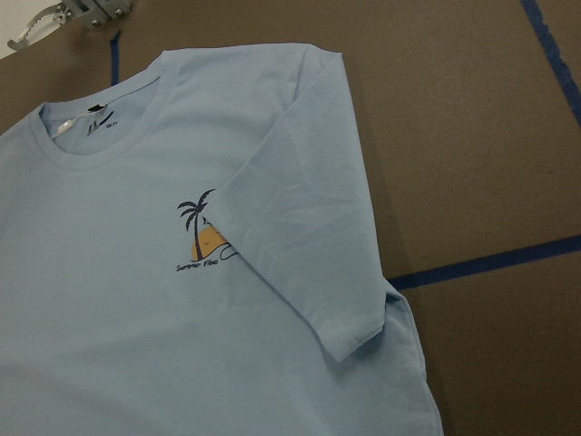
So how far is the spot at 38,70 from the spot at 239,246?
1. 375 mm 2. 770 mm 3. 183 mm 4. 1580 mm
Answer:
1
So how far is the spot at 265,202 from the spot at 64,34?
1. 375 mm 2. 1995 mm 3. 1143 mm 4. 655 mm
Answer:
1
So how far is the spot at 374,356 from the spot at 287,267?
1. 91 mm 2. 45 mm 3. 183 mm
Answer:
1
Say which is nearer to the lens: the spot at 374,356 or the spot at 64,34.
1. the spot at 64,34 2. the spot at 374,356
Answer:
2
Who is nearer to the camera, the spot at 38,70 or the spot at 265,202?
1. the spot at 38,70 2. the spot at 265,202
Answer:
2
